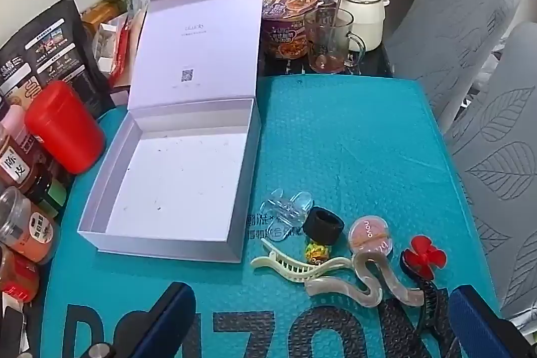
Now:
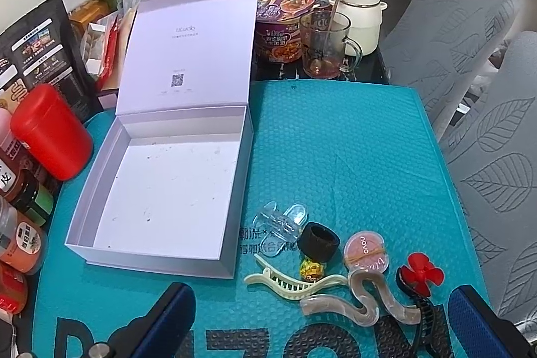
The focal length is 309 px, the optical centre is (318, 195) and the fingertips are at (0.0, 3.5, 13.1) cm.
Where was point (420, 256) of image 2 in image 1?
[423, 239]
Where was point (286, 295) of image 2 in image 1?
[291, 277]
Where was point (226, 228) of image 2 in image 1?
[234, 215]
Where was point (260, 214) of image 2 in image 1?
[267, 200]
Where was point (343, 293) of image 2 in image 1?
[347, 276]
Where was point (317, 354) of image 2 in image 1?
[321, 336]
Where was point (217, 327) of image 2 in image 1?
[224, 310]
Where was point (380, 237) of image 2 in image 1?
[384, 222]
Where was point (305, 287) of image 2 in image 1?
[310, 270]
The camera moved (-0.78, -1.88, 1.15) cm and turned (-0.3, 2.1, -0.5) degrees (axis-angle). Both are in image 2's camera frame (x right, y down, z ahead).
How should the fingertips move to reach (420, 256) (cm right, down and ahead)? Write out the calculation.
Same point in image 1: (423, 239)
Lens distortion: too large to triangulate
Depth by eye: about 31.7 cm
Right of the camera: about 11.0 cm
Down from the camera: about 6.6 cm
Offset = (right, down, depth) - fingertips = (11.0, 6.6, 31.7) - (0.0, 3.5, 13.1) = (11.0, 3.1, 18.6) cm
Would closing now pinch that exact spot? no
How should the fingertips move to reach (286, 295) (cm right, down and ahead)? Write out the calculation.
Same point in image 1: (291, 277)
Lens distortion: too large to triangulate
Depth by eye: about 32.1 cm
Right of the camera: about -3.4 cm
Down from the camera: about 10.8 cm
Offset = (right, down, depth) - fingertips = (-3.4, 10.8, 32.1) - (0.0, 3.5, 13.1) = (-3.4, 7.3, 19.0) cm
Would closing now pinch that exact spot? no
